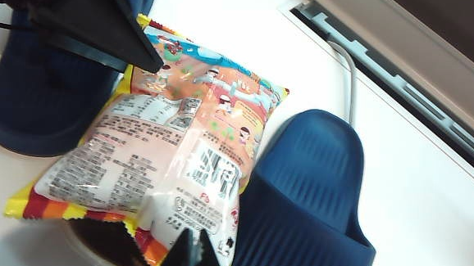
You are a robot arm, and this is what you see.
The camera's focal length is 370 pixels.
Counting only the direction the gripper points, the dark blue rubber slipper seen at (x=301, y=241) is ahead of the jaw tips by 10 cm.
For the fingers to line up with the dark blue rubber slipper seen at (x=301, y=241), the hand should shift 6 cm right.
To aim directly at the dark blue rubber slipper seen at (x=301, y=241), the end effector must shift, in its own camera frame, down.
